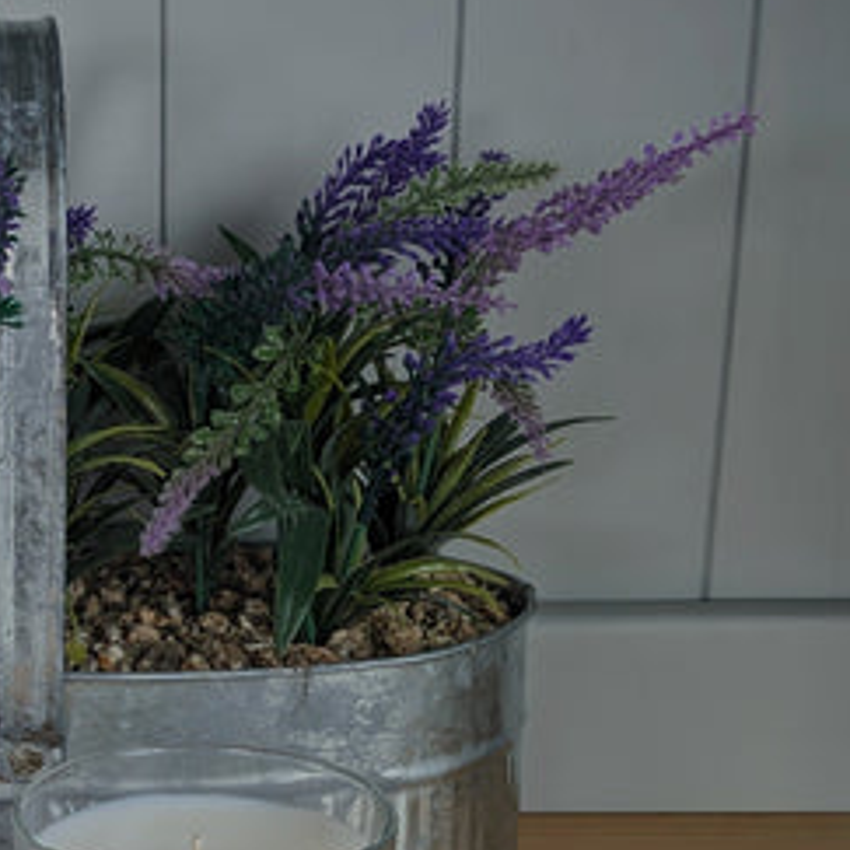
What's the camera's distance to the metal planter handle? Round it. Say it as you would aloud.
sixty-five centimetres
